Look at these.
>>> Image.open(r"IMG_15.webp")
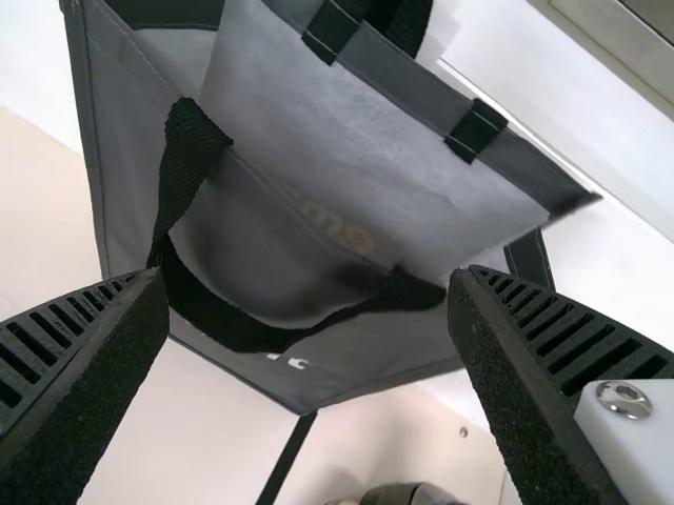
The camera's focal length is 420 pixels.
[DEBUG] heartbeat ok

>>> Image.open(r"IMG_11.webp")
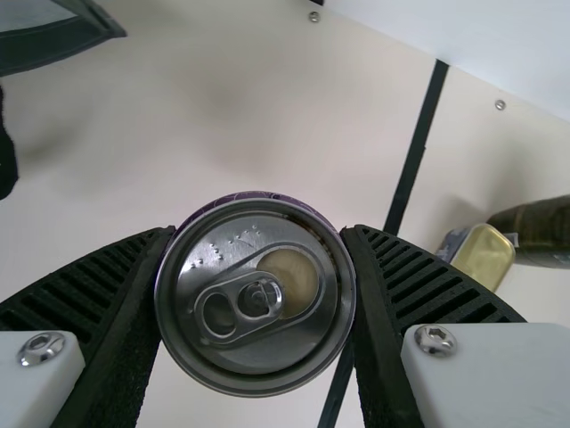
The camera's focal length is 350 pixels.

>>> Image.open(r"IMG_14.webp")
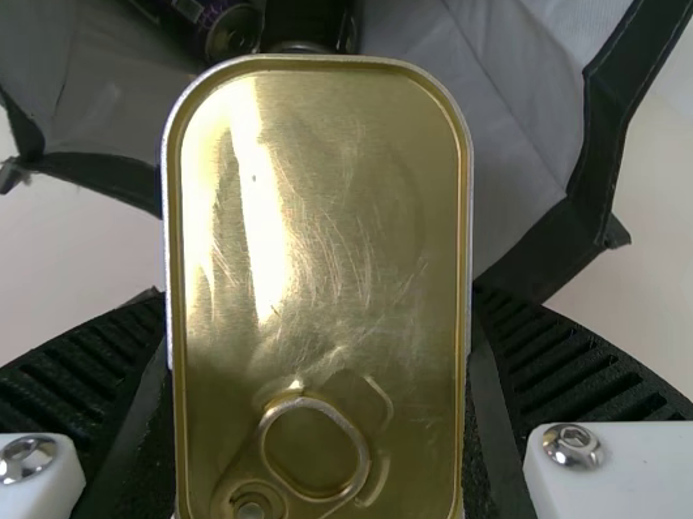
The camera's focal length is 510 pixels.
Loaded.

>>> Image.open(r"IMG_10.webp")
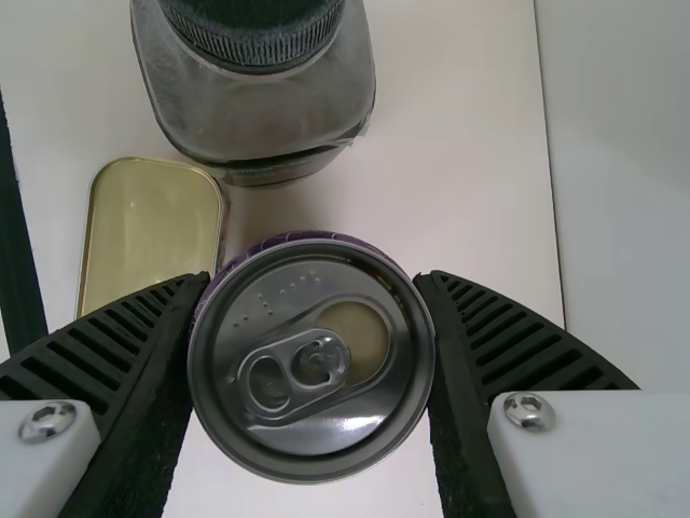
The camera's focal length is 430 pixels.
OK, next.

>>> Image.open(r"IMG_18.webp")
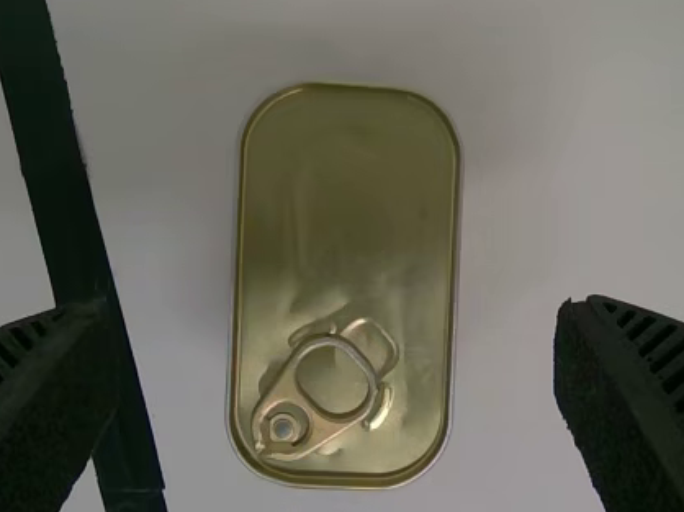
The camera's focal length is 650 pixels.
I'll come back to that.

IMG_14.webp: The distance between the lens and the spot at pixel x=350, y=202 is 3.5 in.
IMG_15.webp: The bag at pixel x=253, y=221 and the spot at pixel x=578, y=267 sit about 11.6 in from each other.
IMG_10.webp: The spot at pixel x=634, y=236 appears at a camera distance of 8.5 in.
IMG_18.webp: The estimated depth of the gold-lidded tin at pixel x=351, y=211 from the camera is 6.4 in.
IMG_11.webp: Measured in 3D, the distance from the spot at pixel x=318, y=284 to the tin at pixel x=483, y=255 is 12.9 in.
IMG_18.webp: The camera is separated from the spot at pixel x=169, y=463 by 8.1 in.
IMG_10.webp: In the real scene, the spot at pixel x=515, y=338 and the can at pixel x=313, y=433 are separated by 1.9 in, point to point.
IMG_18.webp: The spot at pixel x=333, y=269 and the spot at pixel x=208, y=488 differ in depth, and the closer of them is the spot at pixel x=333, y=269.
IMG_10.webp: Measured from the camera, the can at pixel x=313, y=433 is 3.6 in away.
